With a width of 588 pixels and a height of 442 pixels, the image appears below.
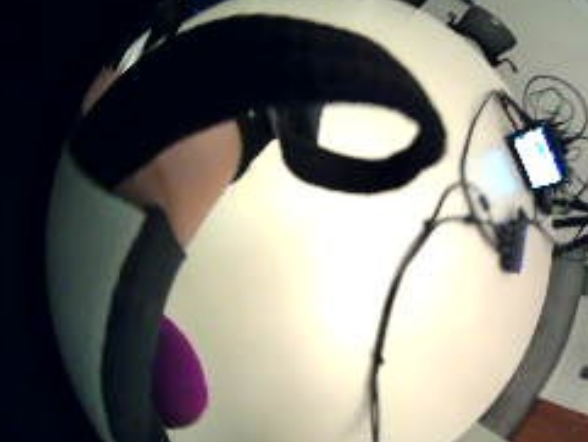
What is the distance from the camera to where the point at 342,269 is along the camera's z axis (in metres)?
0.169

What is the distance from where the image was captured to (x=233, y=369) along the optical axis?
0.152 meters

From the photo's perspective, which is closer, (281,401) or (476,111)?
(281,401)

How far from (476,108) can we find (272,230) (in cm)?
40.9

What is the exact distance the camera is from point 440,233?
0.187m

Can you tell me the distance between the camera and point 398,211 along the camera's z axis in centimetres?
18.6

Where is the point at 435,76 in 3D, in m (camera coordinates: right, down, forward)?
(0.214, -0.266, 0.228)

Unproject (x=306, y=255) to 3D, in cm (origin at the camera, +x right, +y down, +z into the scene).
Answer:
(1.0, 2.9, 17.0)

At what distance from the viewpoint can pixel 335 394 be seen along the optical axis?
0.148 m

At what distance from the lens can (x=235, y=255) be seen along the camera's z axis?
6.55 inches

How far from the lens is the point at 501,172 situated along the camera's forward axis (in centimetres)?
20.8

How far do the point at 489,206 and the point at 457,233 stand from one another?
0.277ft

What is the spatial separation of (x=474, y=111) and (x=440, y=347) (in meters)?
0.404

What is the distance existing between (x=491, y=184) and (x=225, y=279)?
385 millimetres

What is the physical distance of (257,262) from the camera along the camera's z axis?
16.6cm

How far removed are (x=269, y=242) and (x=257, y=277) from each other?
3.0cm

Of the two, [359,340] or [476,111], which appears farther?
[476,111]

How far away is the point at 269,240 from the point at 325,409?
0.599 ft

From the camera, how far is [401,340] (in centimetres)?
16.5

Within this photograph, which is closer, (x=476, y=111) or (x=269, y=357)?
(x=269, y=357)

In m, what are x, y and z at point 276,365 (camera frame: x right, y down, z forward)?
(-0.025, 0.125, 0.151)
